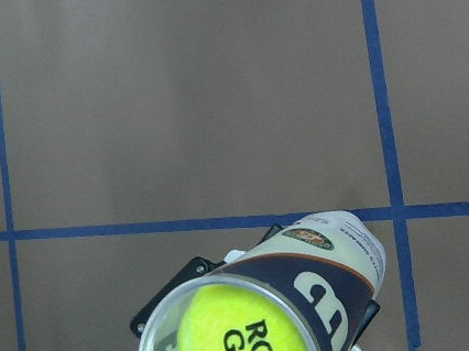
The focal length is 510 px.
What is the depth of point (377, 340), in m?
0.394
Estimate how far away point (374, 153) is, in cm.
39.4
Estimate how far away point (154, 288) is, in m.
0.470
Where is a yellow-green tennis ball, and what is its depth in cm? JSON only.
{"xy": [239, 344], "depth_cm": 18.4}
